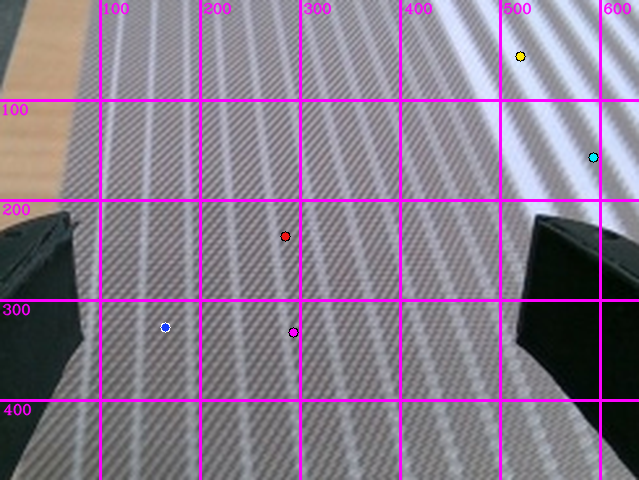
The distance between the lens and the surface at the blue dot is 5.7 in.
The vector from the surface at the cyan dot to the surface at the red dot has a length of 5.0 in.
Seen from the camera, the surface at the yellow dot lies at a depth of 10.0 in.
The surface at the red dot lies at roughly 6.7 in from the camera.
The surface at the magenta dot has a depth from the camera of 6.0 in.
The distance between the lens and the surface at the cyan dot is 8.8 in.
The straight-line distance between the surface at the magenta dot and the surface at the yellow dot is 6.8 in.
